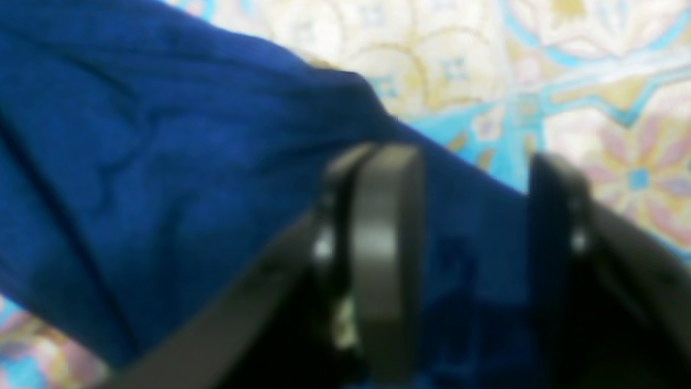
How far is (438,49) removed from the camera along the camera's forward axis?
22.5 cm

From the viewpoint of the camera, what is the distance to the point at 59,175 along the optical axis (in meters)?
0.249

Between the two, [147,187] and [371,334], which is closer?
[371,334]

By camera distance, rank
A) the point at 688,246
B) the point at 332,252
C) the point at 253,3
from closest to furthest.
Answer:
the point at 332,252 < the point at 688,246 < the point at 253,3

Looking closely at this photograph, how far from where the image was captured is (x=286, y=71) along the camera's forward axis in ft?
0.771

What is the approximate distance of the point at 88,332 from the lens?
9.56 inches

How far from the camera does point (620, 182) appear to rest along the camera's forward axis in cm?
20.6

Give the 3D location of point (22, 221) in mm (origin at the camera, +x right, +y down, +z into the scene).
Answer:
(-122, 11, 250)

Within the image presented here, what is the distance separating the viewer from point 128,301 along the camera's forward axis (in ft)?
0.788

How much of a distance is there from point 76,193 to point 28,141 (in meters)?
0.028

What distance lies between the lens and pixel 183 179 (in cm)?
24.0

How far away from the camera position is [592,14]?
0.210 metres

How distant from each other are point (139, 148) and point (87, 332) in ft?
0.245

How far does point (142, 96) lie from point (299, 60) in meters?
0.063

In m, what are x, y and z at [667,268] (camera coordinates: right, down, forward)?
(0.047, 0.011, 0.075)

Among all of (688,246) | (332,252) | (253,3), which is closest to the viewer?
(332,252)

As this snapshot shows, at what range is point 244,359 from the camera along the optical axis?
2.76 inches

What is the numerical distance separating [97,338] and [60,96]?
0.316 ft

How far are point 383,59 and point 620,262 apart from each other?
0.167 meters

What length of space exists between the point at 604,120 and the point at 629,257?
5.86 inches

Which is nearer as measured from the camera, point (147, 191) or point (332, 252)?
point (332, 252)

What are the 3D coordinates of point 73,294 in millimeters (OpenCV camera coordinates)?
(-102, 39, 244)

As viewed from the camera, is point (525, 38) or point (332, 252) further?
point (525, 38)
